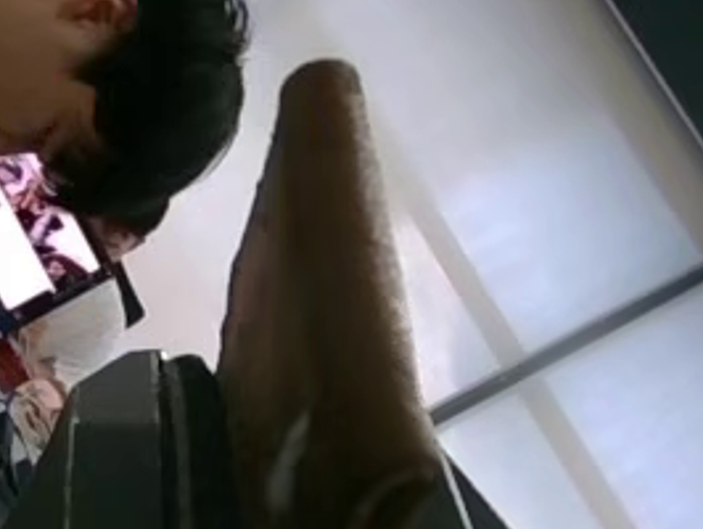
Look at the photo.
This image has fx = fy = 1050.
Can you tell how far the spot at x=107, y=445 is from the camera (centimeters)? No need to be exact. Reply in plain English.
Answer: The spot at x=107, y=445 is at a depth of 7 centimeters.
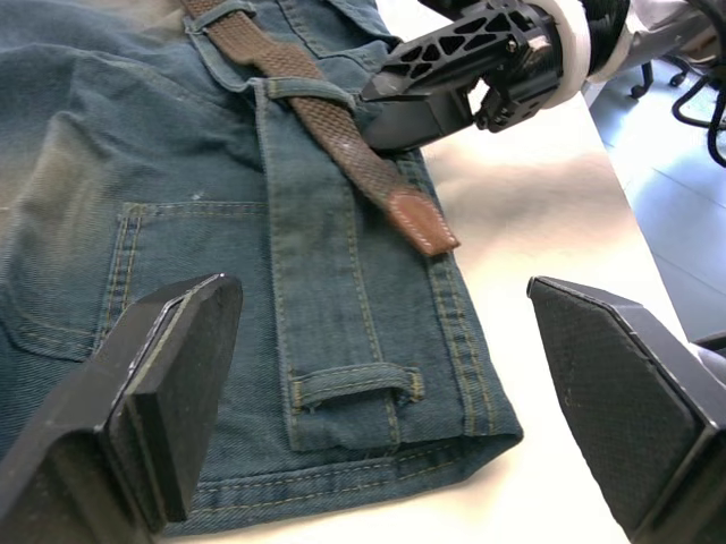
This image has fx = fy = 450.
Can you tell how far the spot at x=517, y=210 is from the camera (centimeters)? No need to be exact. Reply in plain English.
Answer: The spot at x=517, y=210 is at a depth of 28 centimeters.
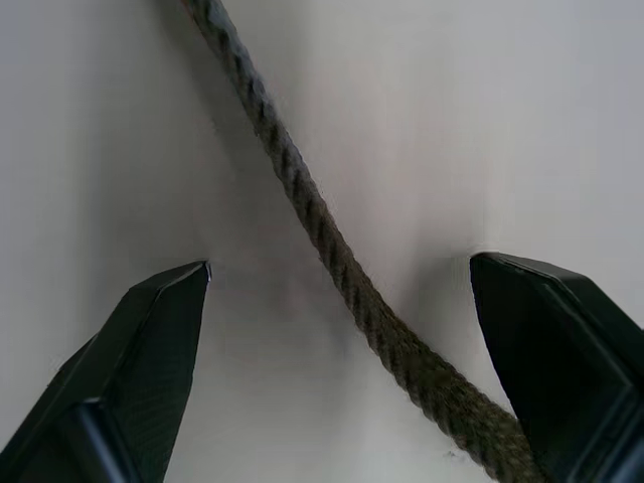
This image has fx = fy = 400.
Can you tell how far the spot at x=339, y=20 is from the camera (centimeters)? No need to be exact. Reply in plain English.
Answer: The spot at x=339, y=20 is at a depth of 10 centimeters.
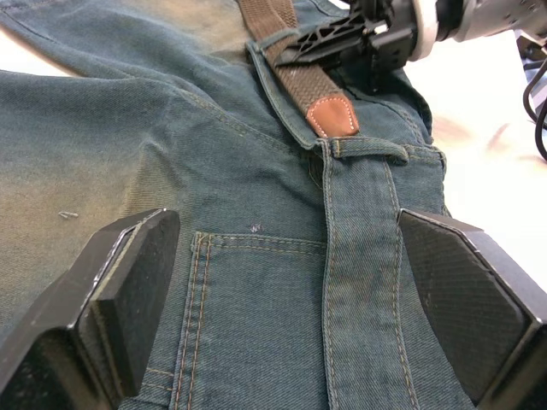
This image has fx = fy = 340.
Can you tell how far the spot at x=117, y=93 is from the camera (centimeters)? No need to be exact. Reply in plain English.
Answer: The spot at x=117, y=93 is at a depth of 24 centimeters.
